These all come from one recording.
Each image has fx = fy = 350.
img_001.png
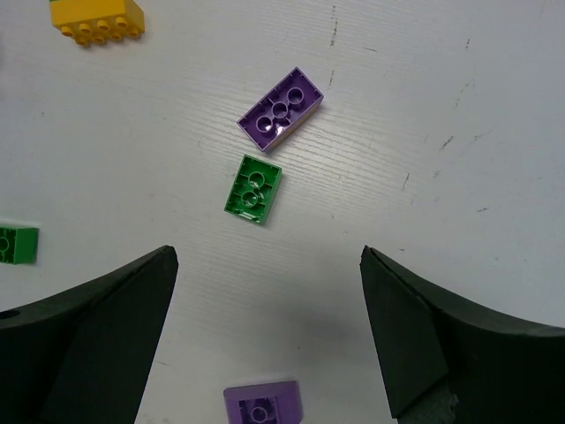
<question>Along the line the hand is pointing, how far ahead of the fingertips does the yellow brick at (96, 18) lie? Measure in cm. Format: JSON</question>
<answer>{"result_cm": 21.3}</answer>
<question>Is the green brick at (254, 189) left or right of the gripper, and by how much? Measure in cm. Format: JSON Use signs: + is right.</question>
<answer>{"right_cm": -1.7}</answer>
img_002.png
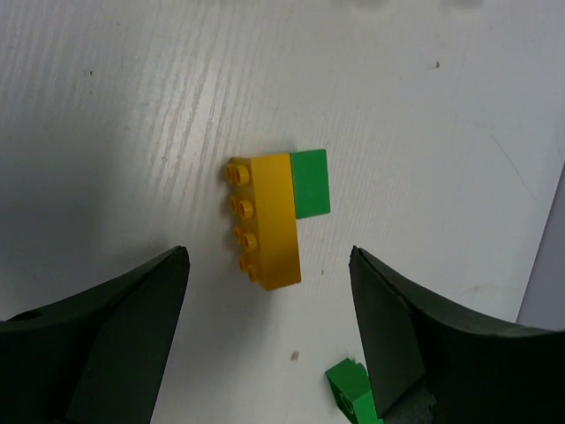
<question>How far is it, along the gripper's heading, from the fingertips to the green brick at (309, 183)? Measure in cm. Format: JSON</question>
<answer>{"result_cm": 3.4}</answer>
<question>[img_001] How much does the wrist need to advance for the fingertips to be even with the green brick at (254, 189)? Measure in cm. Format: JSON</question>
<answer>{"result_cm": 10.7}</answer>
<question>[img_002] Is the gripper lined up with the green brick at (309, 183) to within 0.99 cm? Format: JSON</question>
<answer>{"result": false}</answer>
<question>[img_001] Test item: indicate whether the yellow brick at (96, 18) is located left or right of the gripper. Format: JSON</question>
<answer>{"result": "left"}</answer>
